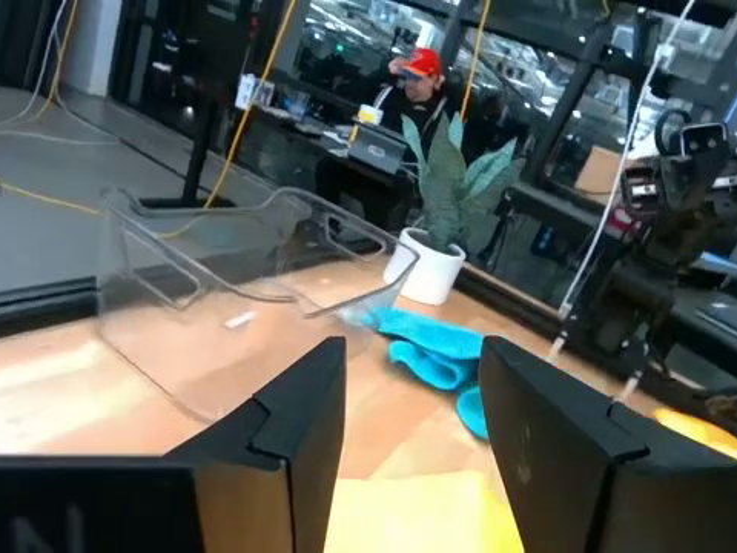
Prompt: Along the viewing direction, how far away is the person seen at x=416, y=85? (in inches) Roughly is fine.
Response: Looks like 85 inches.

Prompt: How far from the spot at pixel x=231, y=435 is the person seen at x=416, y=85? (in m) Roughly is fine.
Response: My estimate is 2.26 meters.

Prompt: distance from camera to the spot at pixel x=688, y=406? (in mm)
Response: The spot at pixel x=688, y=406 sits about 656 millimeters away.

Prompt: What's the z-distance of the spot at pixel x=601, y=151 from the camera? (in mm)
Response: Roughly 1503 millimeters from the viewpoint.

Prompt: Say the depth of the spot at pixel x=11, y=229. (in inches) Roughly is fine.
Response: Close to 85 inches.

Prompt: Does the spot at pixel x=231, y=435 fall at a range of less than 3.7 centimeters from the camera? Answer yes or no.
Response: no

